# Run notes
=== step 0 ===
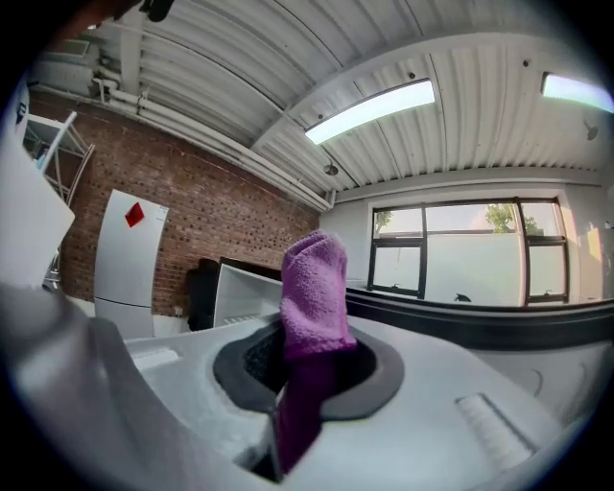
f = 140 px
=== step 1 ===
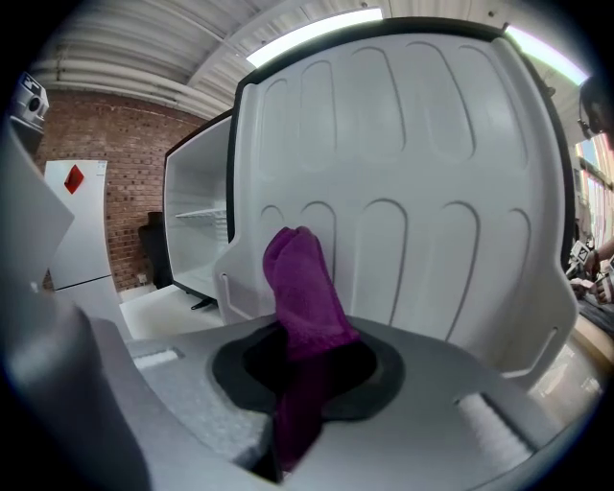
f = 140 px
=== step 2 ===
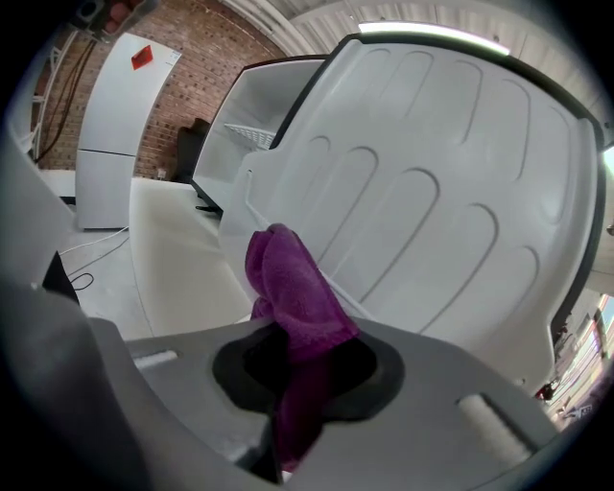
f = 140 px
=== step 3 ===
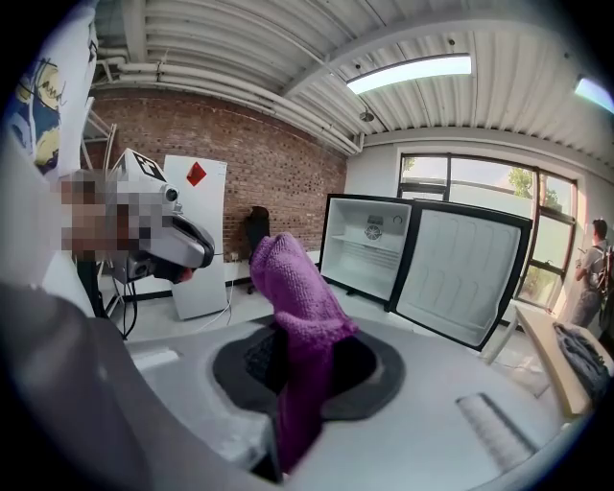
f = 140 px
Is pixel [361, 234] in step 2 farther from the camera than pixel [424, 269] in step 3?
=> No
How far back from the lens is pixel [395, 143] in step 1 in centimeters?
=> 9 centimetres
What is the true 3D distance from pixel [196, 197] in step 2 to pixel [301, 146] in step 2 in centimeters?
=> 42 centimetres
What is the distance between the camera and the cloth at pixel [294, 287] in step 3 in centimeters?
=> 7 centimetres
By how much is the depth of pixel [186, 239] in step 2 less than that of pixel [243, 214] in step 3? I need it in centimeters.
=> 156 centimetres
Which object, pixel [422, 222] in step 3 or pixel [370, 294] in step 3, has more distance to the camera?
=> Pixel [370, 294] in step 3
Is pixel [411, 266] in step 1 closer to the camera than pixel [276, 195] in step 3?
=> Yes
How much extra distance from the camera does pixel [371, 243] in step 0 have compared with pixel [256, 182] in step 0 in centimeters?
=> 40 centimetres
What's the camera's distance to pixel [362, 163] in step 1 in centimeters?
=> 10 centimetres
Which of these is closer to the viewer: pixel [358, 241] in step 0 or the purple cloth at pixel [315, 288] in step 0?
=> The purple cloth at pixel [315, 288] in step 0
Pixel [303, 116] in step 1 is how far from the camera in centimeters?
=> 12 centimetres
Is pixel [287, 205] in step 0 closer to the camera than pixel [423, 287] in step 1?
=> No
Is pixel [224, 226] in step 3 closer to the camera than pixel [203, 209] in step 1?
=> No
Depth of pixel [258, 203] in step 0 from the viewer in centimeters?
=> 208 centimetres
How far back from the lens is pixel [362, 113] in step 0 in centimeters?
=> 87 centimetres
